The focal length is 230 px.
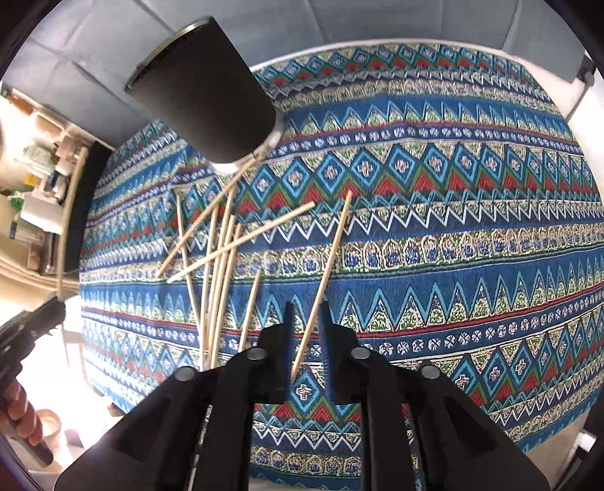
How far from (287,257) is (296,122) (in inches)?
6.58

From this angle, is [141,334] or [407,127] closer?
[407,127]

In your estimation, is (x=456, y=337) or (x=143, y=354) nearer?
(x=456, y=337)

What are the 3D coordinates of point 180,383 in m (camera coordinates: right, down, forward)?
(-0.049, 0.054, 0.074)

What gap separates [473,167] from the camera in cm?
18.1

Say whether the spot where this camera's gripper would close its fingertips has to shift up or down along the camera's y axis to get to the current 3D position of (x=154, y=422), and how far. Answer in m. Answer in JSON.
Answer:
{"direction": "down", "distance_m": 0.024}

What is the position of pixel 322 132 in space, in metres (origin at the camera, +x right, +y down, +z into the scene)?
(0.025, -0.137, 0.242)

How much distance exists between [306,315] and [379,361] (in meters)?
0.14

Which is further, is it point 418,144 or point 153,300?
point 153,300

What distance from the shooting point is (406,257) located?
18.9cm

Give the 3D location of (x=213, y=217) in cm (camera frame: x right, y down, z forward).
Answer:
(-10.3, -3.9, 25.5)

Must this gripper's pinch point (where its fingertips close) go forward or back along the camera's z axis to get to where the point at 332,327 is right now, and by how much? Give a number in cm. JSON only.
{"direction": "back", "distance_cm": 3.5}

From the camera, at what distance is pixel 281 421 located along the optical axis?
0.610 feet

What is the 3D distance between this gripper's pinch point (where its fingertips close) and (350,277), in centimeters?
8.4

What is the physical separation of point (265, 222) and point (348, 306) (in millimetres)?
117

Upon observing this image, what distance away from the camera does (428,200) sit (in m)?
0.19

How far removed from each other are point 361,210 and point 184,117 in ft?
0.63

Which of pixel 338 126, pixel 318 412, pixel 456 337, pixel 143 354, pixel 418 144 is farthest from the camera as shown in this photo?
pixel 143 354

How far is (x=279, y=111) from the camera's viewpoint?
0.865 ft

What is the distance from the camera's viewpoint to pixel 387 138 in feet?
0.71

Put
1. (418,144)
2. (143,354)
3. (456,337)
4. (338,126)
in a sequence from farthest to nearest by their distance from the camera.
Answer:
(143,354) → (338,126) → (418,144) → (456,337)

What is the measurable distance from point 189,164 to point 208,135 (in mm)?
114

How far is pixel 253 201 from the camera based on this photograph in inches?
9.77

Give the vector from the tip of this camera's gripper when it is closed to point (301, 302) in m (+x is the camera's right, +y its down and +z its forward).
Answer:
(-0.002, 0.010, 0.080)

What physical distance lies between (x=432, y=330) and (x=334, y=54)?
398mm

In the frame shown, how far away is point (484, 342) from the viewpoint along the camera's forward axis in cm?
14.9

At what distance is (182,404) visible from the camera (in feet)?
0.21
